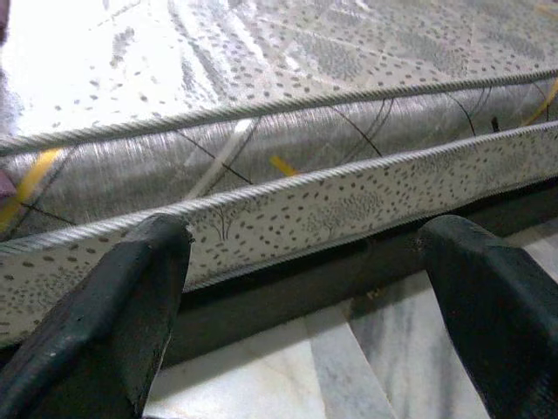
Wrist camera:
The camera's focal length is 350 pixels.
**Say the depth of the point at (285, 33). In mm, please.**
Around 426 mm

**Say the depth of the point at (353, 378). In mm, please.**
Around 596 mm

**Is the point at (486, 373) more remote from the camera than the point at (409, 173)? (yes/no)**
No

**Given the point at (302, 232) and the point at (539, 147), return the one closer to the camera.**
The point at (302, 232)

**Where along the depth axis is the point at (221, 224), counting from the camera in mm?**
Around 338 mm

**Distance, the point at (353, 378) to the point at (486, 373) in mm?**
Around 588 mm

